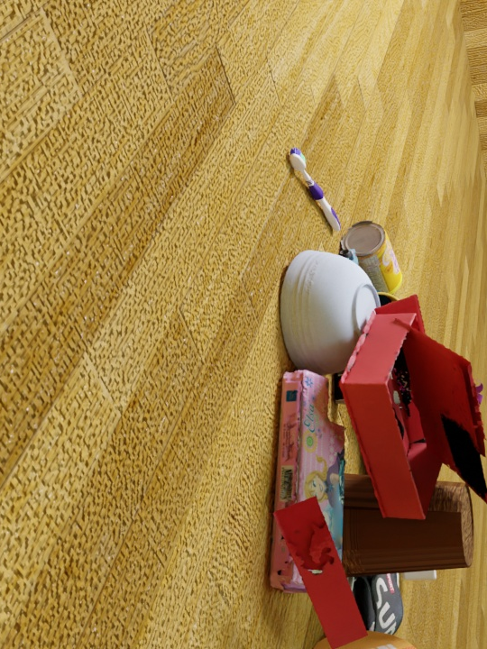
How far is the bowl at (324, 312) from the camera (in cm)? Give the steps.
Edge pixels: (327, 251), (327, 374)
Physical span parallel to the image plane ≈ 14.3 cm
Span in the image = 374 − 251 = 123 px
Focal length ≈ 830 px
Depth = focal length × physical span ÷ span in the image = 830 × 14.3 ÷ 123 = 96.5 cm
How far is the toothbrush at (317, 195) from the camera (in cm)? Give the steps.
Edge pixels: (291, 149), (339, 231)
Physical span parallel to the image plane ≈ 12.0 cm
Span in the image = √((339 − 291)² + (231 − 149)²) = 95 px
Depth = focal length × physical span ÷ span in the image = 830 × 12.0 ÷ 95 = 104.8 cm
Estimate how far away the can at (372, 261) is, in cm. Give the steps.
Edge pixels: (348, 228), (401, 284)
Physical span parallel to the image plane ≈ 11.1 cm
Span in the image = √((401 − 348)² + (284 − 228)²) = 77 px
Depth = focal length × physical span ÷ span in the image = 830 × 11.1 ÷ 77 = 119.6 cm
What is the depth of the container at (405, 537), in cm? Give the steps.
Edge pixels: (343, 525), (473, 525)
Physical span parallel to the image plane ≈ 16.0 cm
Span in the image = 473 − 343 = 130 px
Depth = focal length × physical span ÷ span in the image = 830 × 16.0 ÷ 130 = 102.2 cm
